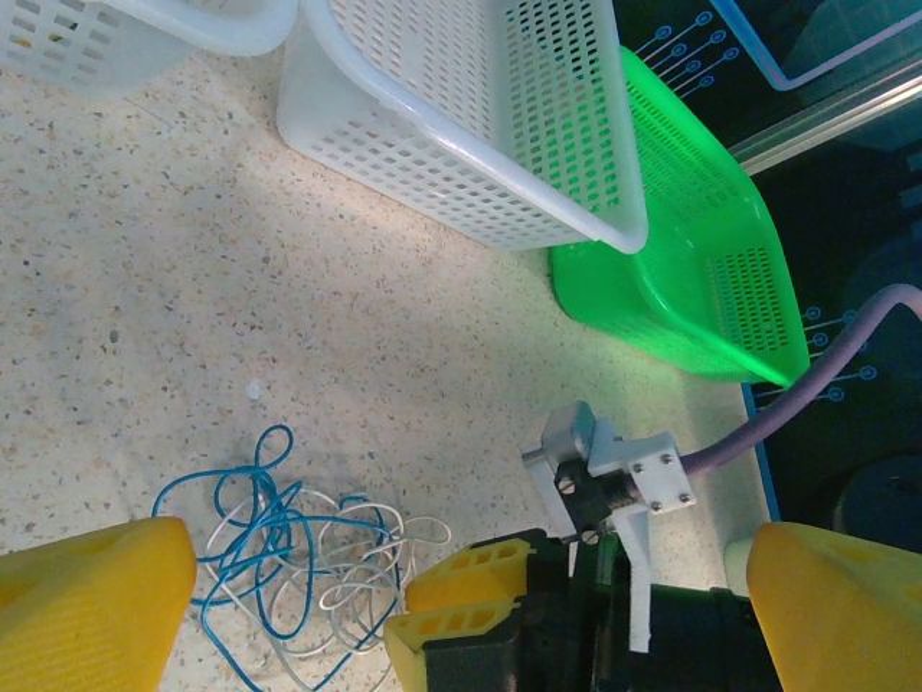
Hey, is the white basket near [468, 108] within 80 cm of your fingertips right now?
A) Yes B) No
A
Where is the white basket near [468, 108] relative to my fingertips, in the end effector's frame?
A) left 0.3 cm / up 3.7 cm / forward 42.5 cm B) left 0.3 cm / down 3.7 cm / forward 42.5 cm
A
